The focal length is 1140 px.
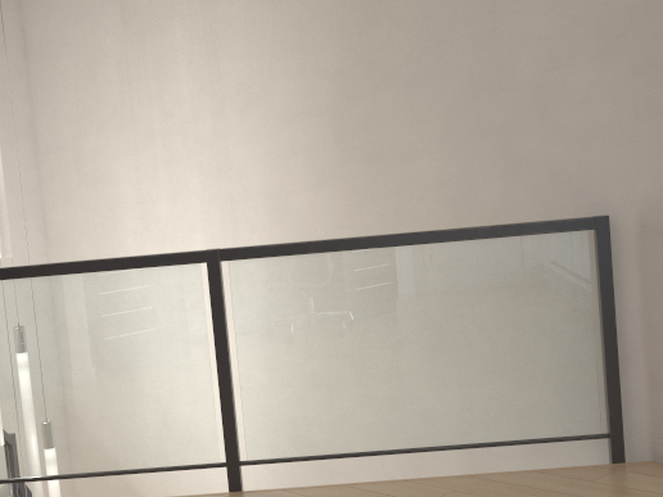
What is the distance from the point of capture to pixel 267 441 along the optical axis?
15.3 feet

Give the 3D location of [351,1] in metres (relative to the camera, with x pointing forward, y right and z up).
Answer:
(5.54, 0.10, 1.19)

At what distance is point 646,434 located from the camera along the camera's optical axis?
182 inches

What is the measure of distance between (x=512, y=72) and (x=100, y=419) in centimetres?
227

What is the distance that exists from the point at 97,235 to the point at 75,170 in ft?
1.57

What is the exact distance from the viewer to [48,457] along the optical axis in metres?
4.70

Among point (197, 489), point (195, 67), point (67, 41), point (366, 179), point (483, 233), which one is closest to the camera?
point (483, 233)

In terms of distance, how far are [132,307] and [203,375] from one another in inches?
15.8

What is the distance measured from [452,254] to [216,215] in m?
2.25

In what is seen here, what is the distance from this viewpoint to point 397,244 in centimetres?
457

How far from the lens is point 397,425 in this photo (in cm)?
465

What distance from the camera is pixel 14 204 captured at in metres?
7.78

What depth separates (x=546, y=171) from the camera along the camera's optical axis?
483cm

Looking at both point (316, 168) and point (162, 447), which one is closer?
point (162, 447)

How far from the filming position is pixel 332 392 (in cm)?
464

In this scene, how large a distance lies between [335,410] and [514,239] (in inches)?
39.4

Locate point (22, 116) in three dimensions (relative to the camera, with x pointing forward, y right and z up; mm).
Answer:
(7827, -2133, 913)

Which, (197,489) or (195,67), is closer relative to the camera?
(195,67)

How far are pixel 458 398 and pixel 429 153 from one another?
124 centimetres

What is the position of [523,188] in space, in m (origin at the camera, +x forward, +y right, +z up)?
(4.92, 0.82, 0.26)

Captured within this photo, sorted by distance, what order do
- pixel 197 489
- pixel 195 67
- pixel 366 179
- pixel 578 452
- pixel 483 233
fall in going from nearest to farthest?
pixel 483 233 < pixel 578 452 < pixel 366 179 < pixel 195 67 < pixel 197 489

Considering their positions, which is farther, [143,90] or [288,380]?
[143,90]

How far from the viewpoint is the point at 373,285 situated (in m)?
4.60
